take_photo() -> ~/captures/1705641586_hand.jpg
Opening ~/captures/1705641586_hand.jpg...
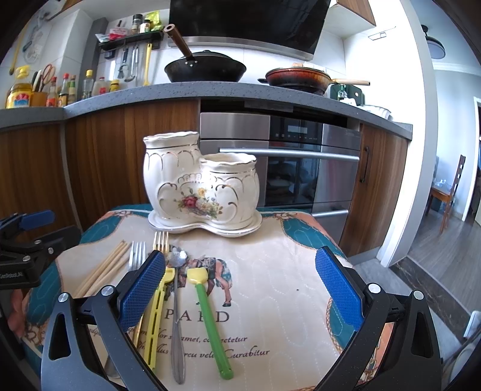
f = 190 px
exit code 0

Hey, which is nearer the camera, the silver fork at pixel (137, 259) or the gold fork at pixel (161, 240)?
silver fork
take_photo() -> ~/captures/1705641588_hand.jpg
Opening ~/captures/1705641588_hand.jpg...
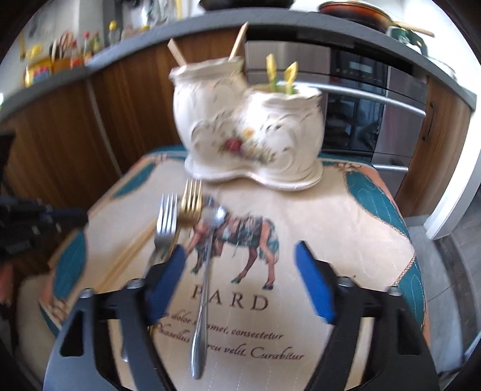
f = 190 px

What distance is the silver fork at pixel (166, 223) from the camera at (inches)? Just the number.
7.9
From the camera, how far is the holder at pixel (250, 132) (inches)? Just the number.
7.0
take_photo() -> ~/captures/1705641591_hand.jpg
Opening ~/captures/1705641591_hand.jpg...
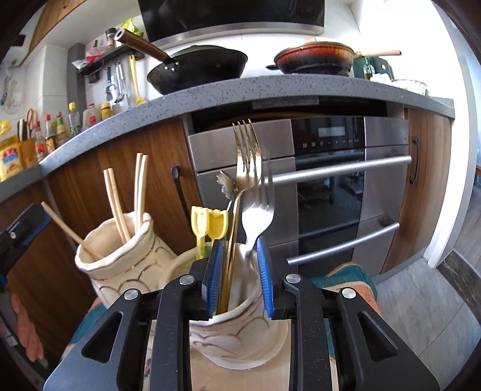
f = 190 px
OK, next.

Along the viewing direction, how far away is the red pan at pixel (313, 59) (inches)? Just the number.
17.5
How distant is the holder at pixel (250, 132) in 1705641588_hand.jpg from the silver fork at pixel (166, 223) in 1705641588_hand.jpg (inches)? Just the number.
5.4
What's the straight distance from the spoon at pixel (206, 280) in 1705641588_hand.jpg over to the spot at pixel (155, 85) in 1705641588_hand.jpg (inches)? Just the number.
18.9
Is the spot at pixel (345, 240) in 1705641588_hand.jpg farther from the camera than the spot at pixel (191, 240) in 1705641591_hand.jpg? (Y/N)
N
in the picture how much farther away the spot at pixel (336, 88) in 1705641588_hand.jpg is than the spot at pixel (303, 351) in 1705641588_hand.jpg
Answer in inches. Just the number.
9.3
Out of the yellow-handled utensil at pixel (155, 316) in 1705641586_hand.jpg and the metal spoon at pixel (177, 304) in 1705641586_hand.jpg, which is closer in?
yellow-handled utensil
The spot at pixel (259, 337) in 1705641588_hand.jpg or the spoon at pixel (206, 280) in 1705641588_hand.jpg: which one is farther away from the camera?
spoon at pixel (206, 280) in 1705641588_hand.jpg
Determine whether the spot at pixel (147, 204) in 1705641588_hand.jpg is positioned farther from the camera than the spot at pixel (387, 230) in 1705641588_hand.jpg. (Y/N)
Y
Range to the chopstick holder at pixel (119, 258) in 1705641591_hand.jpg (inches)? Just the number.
4.0
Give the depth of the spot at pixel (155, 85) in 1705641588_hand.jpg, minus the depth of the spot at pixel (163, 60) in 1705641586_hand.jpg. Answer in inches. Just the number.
-16.1
